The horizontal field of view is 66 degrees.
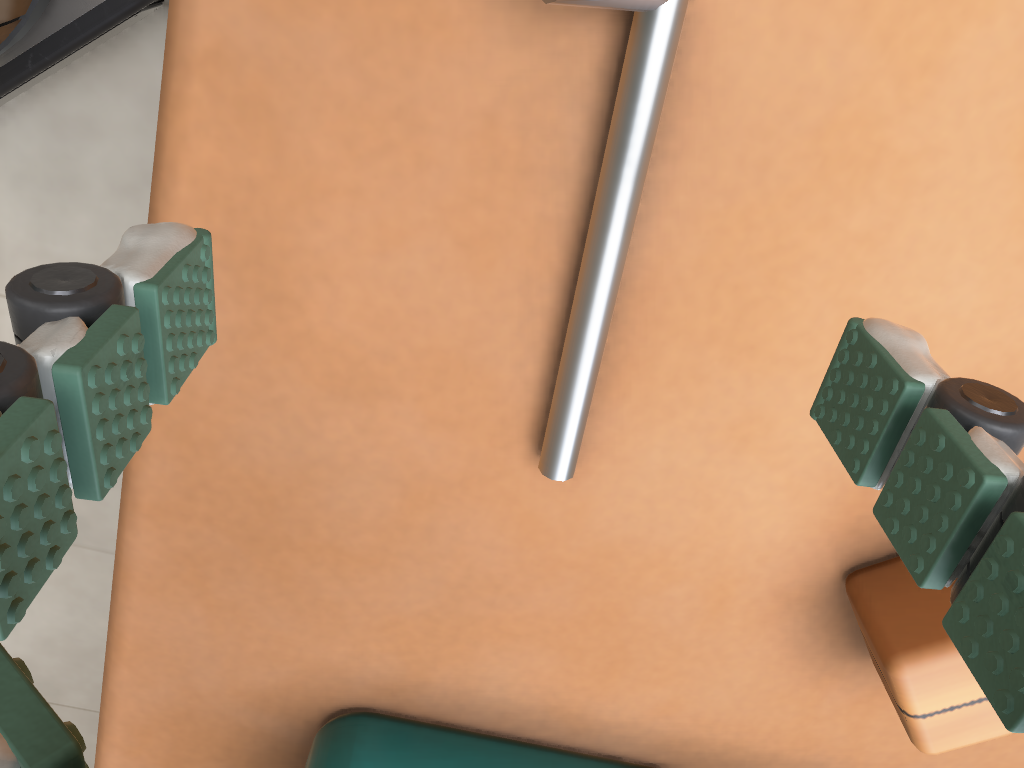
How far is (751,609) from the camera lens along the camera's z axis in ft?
0.975

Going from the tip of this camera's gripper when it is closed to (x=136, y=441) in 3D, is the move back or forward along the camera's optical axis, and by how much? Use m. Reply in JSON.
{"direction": "back", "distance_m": 0.033}

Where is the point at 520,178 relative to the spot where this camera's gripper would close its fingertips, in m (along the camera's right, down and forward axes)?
(-0.001, -0.044, 0.062)

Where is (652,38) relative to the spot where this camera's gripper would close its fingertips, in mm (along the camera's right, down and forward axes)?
(29, -69, 33)

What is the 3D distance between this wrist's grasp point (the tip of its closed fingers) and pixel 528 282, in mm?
79

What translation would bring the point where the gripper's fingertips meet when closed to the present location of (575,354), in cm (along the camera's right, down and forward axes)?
(1.5, 0.2, 7.7)

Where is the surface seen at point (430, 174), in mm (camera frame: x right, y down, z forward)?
(-22, -56, 210)

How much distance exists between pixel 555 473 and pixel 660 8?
13.4 cm

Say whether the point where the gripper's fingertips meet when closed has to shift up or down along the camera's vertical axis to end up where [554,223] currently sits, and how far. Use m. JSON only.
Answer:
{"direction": "up", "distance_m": 0.033}

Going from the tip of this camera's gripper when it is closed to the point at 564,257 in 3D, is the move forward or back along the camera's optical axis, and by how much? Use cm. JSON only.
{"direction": "forward", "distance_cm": 7.3}

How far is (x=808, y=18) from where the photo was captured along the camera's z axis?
19.1 centimetres

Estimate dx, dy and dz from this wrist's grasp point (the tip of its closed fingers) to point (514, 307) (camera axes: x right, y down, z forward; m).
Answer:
(-0.003, -0.011, 0.081)

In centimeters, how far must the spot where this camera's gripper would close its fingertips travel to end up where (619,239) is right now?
6.9

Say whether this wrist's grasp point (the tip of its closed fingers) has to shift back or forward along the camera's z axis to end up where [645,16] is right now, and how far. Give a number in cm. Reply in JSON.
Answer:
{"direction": "forward", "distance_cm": 3.2}

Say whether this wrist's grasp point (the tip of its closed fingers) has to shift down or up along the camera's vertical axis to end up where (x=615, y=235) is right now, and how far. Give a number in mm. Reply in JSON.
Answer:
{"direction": "up", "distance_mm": 28}

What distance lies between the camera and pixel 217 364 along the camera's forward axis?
0.786ft

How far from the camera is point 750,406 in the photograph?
0.250 m

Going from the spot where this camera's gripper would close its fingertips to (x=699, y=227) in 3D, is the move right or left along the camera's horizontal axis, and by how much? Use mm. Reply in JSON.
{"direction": "right", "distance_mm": 48}
